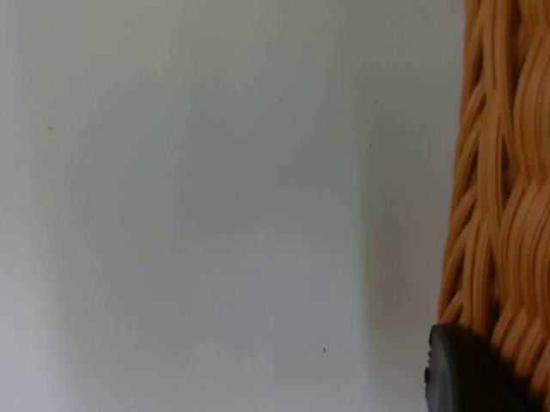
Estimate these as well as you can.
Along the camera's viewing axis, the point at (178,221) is 0.234 m out.
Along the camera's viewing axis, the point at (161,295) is 0.235 m out.
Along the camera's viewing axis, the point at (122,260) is 0.226 m out.
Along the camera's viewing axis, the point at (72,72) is 0.210 m out.
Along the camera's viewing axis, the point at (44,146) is 0.209 m out.
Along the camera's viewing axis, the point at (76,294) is 0.220 m out.
